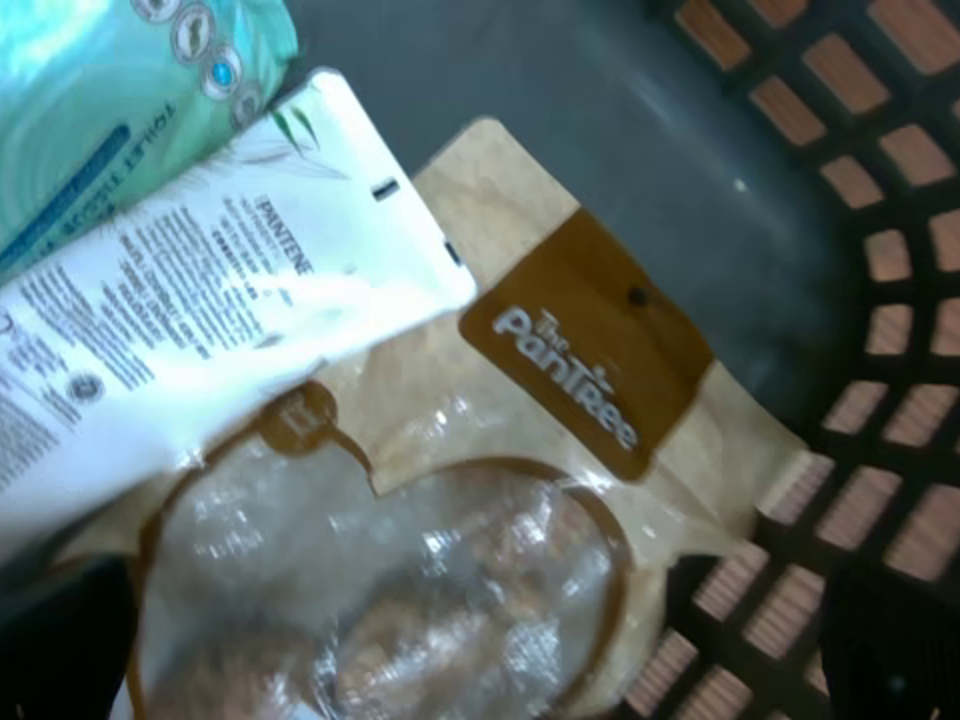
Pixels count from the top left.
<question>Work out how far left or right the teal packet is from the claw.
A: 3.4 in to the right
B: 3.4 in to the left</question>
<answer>B</answer>
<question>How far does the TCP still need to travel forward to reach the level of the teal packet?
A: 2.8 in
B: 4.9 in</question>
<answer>A</answer>
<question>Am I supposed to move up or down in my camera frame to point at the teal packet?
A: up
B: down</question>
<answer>A</answer>
